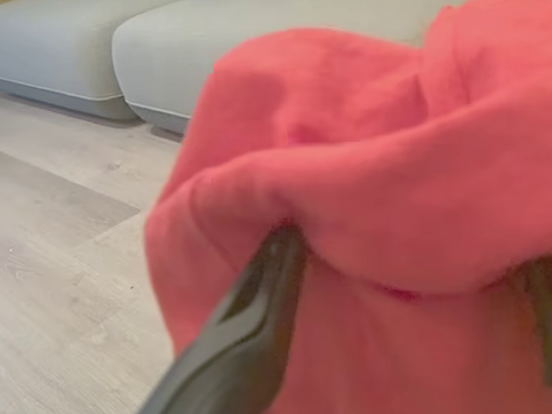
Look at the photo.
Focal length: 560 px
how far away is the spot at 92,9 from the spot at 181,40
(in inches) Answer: 24.5 in.
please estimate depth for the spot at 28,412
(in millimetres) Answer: 947 mm.
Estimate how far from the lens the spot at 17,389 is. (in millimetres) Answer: 1001 mm.
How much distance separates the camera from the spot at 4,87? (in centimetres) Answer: 264.8 cm.
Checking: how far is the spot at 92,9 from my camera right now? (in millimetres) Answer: 1992 mm.
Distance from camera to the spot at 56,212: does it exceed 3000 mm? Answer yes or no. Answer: No.
